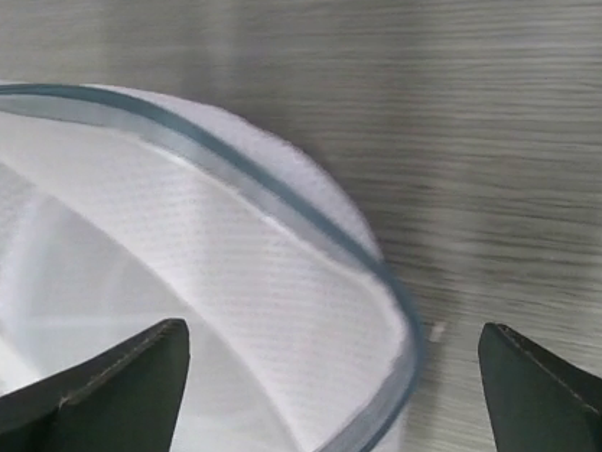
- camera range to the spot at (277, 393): 23.2 cm
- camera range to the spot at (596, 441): 7.4 cm
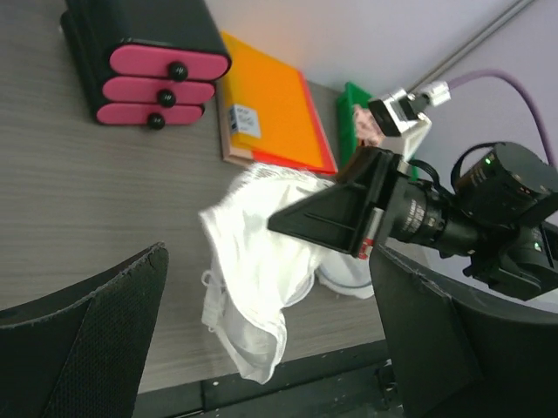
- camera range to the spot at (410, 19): 83.4 cm
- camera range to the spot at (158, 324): 47.8 cm
